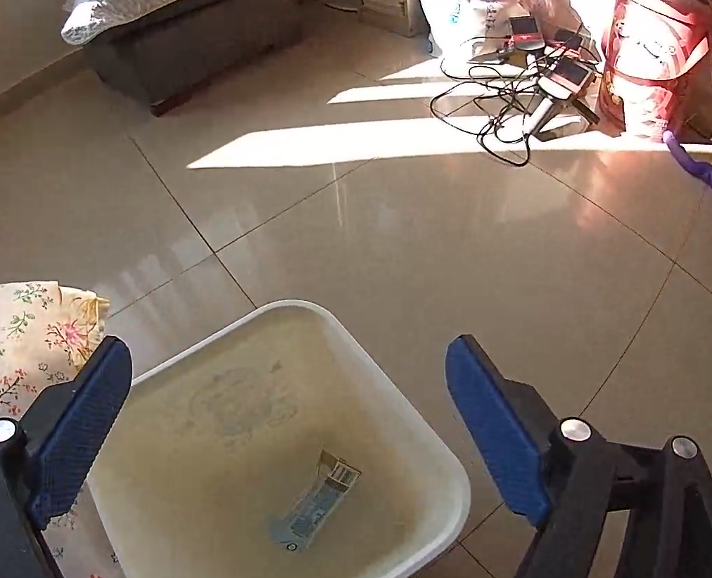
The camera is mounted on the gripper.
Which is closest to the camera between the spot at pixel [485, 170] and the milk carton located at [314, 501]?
The milk carton located at [314, 501]
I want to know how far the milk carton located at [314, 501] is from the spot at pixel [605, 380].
0.415 m
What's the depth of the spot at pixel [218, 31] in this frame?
0.967 m
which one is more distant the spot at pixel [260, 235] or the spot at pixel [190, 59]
The spot at pixel [190, 59]
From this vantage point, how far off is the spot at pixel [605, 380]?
0.533 m
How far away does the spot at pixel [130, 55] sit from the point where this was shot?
0.852 m
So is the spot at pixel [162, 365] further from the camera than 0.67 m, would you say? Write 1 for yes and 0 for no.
0
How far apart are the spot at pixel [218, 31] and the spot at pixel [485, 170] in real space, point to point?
0.785 m
